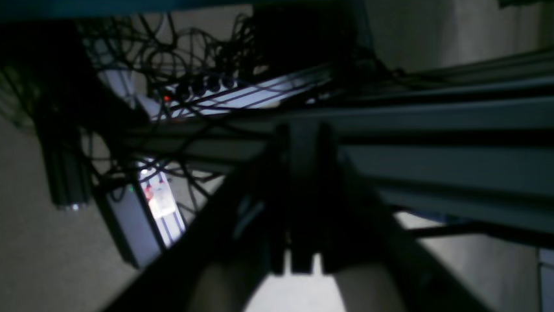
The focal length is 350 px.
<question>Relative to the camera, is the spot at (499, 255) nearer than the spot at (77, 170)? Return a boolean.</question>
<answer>false</answer>
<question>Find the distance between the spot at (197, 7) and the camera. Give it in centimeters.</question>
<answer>20.0 cm</answer>
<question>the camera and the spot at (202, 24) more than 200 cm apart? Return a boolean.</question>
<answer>false</answer>
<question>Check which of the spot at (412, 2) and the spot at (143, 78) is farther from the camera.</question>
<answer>the spot at (412, 2)</answer>
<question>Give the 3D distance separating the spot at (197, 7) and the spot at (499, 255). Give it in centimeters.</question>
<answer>224.2 cm</answer>
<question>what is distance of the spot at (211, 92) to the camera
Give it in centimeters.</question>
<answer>96.7 cm</answer>
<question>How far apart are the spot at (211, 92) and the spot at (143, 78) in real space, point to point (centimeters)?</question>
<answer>16.8 cm</answer>
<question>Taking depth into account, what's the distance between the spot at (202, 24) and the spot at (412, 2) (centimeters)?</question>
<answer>92.0 cm</answer>
